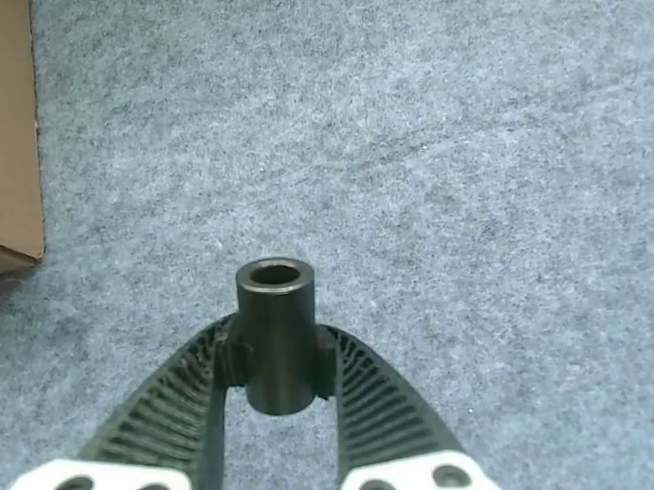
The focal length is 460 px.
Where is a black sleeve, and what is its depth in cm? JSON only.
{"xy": [277, 331], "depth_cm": 10.6}
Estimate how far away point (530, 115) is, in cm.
17.9
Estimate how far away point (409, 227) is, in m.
0.17
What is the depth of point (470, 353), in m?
0.16
